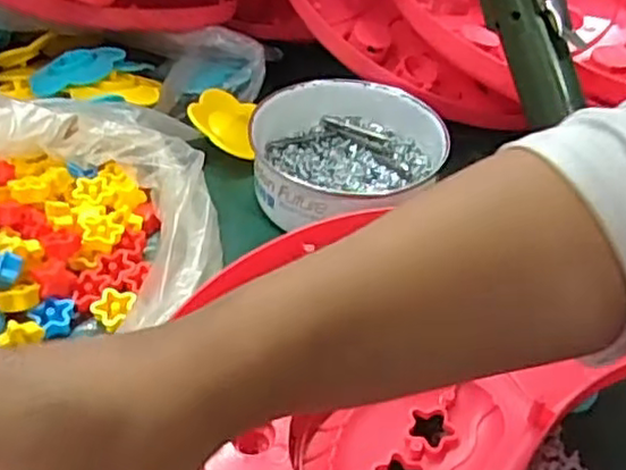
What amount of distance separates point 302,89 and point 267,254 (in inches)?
7.32

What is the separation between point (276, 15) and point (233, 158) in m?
0.166

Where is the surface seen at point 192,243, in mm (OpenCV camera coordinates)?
(-77, 6, 469)

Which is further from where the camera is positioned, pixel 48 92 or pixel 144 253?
pixel 48 92

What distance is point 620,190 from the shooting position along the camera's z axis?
0.275m

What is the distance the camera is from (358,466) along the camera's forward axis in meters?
0.370

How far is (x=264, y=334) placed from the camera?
222mm

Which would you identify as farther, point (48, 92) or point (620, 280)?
point (48, 92)

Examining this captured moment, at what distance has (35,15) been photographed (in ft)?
1.905

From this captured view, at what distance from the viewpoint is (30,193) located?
489 millimetres

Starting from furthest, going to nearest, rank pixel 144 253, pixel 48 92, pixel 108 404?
pixel 48 92 > pixel 144 253 > pixel 108 404

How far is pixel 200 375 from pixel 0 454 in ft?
0.177

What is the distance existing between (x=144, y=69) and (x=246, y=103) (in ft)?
0.306

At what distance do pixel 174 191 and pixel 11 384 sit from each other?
332 mm

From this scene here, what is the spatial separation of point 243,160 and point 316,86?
8.3 cm

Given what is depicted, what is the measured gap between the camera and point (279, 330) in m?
0.224

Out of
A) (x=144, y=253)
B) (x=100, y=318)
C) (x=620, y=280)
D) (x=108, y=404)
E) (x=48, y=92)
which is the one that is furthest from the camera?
(x=48, y=92)

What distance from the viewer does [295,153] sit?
0.582 meters

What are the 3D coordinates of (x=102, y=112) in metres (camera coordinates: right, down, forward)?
(-0.149, -0.086, 0.524)

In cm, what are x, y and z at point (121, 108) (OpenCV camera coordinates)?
(-13.8, -9.2, 53.6)

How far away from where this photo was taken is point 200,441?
0.208 meters

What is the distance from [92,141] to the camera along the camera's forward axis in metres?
0.514

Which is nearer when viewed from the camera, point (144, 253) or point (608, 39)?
point (144, 253)
